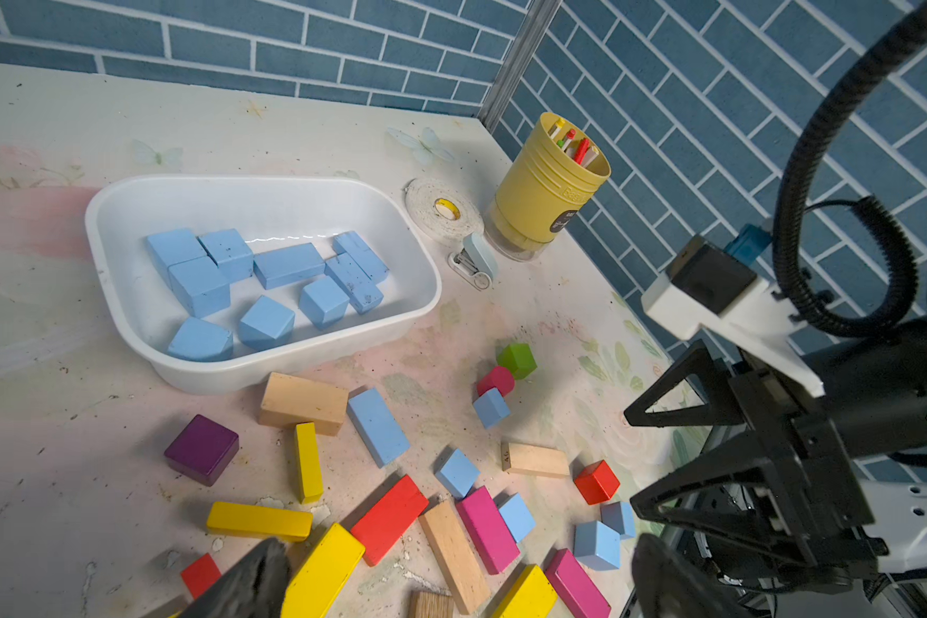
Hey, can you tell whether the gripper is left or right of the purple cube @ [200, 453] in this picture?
Right.
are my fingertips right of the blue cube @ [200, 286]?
Yes.
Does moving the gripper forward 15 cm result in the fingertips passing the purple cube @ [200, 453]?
Yes.
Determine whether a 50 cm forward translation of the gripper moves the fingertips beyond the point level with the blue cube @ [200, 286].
Yes.
